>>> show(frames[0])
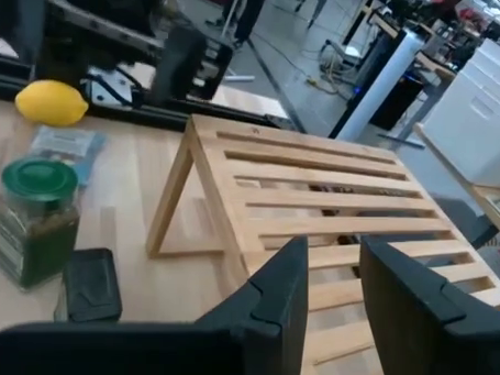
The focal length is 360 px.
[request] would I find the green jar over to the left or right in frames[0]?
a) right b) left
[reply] b
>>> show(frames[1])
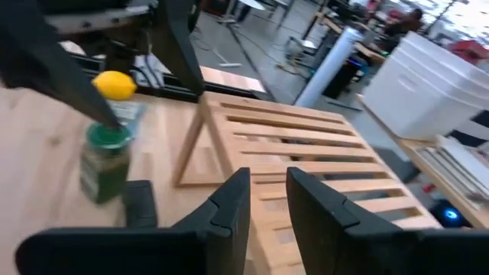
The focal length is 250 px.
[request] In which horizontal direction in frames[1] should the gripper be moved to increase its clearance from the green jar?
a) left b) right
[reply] b
